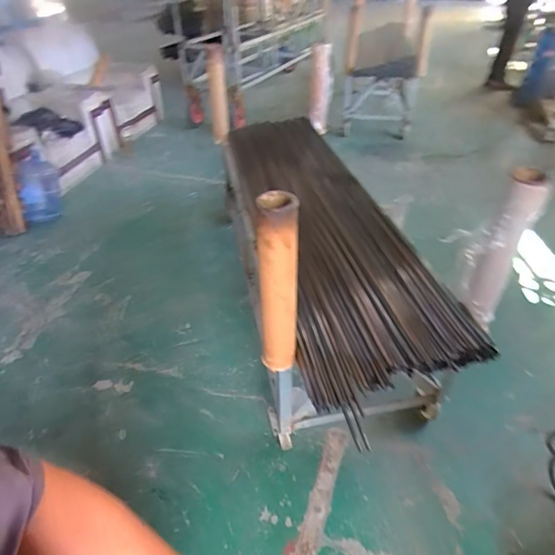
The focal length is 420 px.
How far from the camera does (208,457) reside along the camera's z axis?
1540 mm

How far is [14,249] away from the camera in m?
2.476

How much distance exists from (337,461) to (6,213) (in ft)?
7.450

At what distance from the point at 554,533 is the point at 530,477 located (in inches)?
6.98

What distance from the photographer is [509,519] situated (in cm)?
136.7

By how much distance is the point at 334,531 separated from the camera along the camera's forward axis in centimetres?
135.4

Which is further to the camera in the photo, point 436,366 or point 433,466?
point 433,466

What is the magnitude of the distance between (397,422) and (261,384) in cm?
55.6

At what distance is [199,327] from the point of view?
6.605 ft

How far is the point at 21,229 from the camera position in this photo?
2.492m

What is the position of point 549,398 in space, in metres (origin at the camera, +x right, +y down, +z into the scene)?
(1.086, 0.484, 1.686)

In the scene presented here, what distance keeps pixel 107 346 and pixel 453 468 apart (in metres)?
1.513

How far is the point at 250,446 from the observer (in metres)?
1.560

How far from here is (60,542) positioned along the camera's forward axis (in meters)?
0.350

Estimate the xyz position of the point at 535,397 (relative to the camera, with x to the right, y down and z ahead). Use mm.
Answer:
(1030, 477, 1680)

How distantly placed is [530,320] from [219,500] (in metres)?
1.618

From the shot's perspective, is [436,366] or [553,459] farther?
[553,459]

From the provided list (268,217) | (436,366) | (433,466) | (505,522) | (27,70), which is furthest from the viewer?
(27,70)

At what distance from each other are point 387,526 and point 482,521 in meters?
0.310

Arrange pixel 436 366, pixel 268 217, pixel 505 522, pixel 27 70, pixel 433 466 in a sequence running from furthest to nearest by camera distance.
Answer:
pixel 27 70 > pixel 433 466 > pixel 505 522 > pixel 436 366 > pixel 268 217

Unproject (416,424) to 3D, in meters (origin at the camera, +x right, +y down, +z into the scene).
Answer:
(0.528, 0.557, 1.599)

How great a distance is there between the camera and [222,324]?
2006mm
